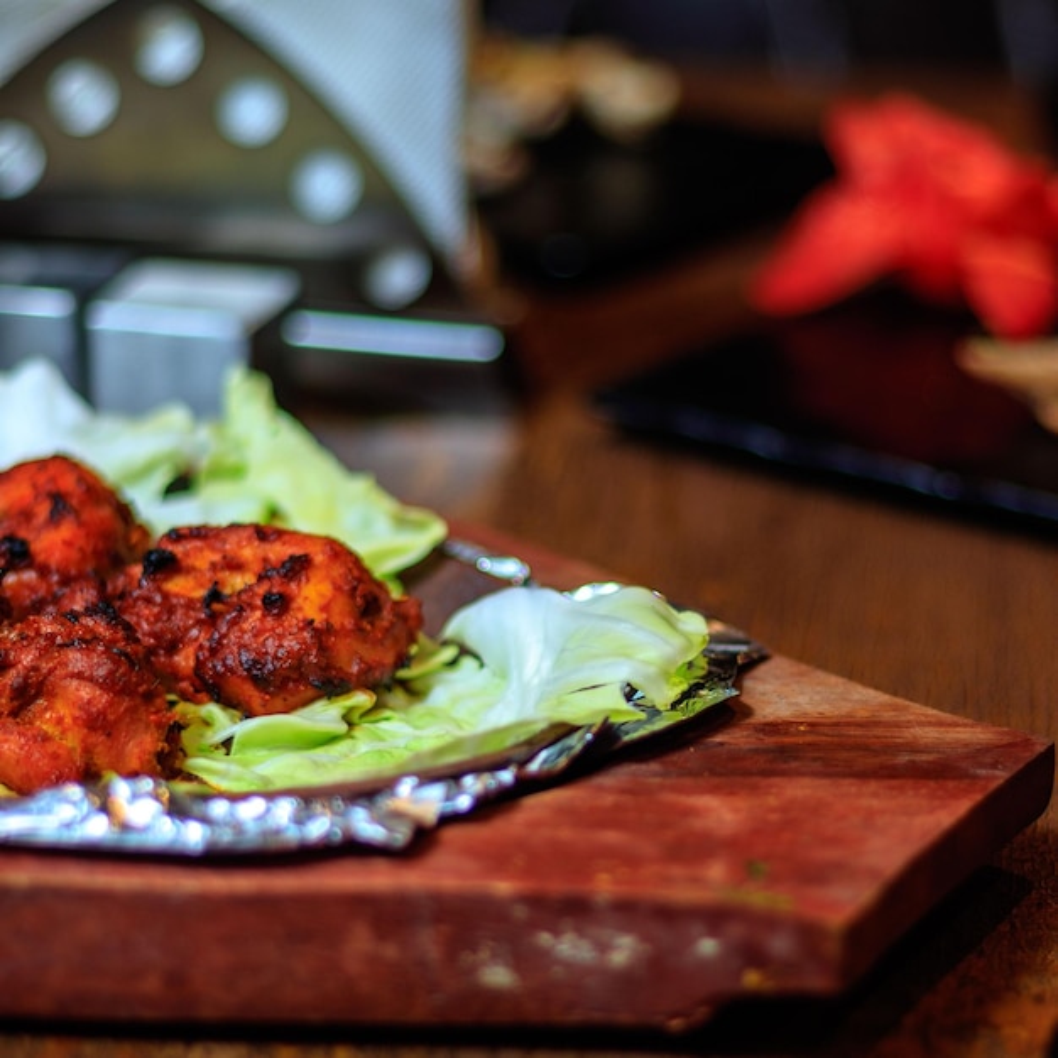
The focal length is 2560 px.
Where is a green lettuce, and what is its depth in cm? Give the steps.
Position in the image: (469, 693)
Endpoints: (190, 769), (702, 627)
Span in the image = sqrt((702 - 190)^2 + (769 - 627)^2) = 531 px
Real span: about 9.5 cm
Distance = focal length * real span / span in the image = 2560 * 9.5 / 531 = 45.8 cm
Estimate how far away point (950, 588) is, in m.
0.605
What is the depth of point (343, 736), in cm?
45.9
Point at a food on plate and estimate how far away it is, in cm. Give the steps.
Position in the image: (264, 617)
Endpoints: (115, 597), (413, 638)
Span in the image = sqrt((413 - 115)^2 + (638 - 597)^2) = 301 px
Real span: about 5.5 cm
Distance = focal length * real span / span in the image = 2560 * 5.5 / 301 = 46.8 cm
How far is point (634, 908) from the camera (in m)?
0.387
